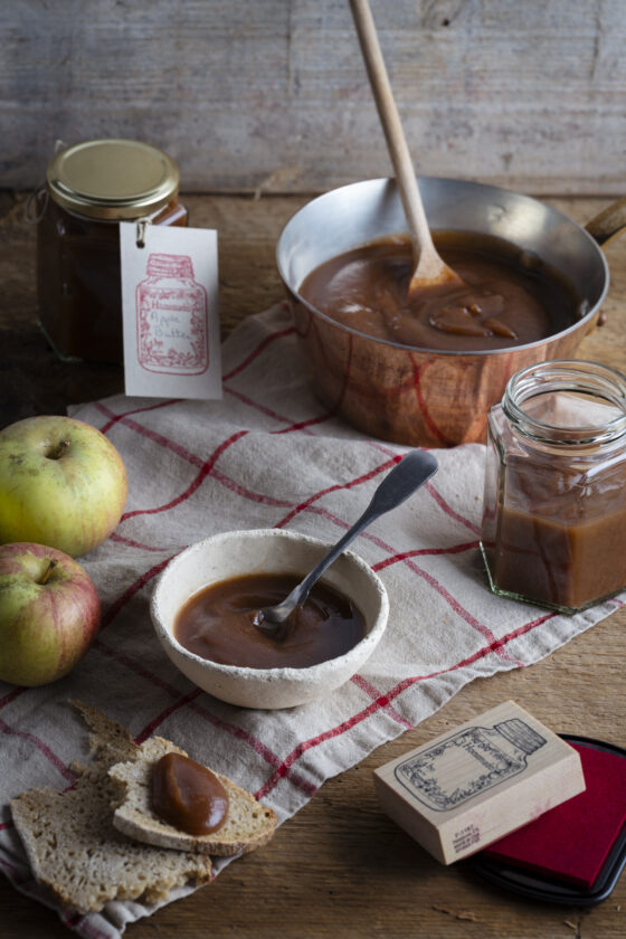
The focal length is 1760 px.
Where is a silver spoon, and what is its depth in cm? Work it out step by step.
Location: (377, 508)
Edges: (263, 628), (428, 454)
Apparent size = √((428 − 263)² + (628 − 454)²) = 240 px
True size ≈ 11.2 cm
Depth = focal length × true size ÷ apparent size = 1760 × 11.2 ÷ 240 = 82.1 cm
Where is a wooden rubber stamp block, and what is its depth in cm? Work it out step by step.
Location: (479, 781)
Edges: (387, 813), (575, 750)
Apparent size = √((575 − 387)² + (813 − 750)²) = 198 px
True size ≈ 8.0 cm
Depth = focal length × true size ÷ apparent size = 1760 × 8.0 ÷ 198 = 71.1 cm
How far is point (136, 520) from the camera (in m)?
0.88
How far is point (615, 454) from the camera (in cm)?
79.7
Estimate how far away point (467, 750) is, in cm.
71.9
